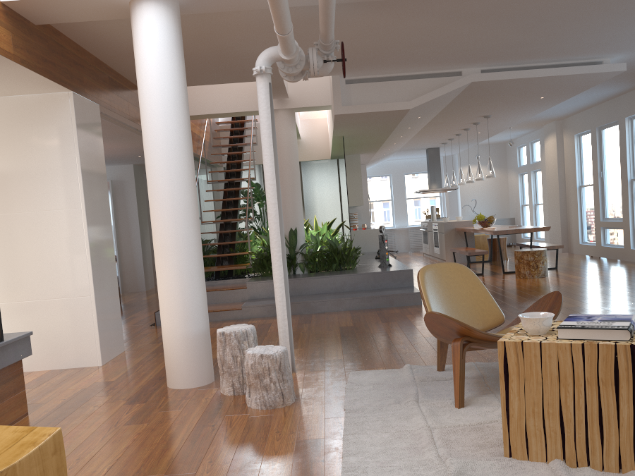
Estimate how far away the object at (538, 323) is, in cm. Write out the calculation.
Edges: (518, 316), (554, 316)
Physical size ~ 15.6 cm
Apparent size = 554 - 518 = 36 px
Focal length ~ 630 px
Distance = focal length * physical size / apparent size = 630 * 15.6 / 36 = 273.0 cm
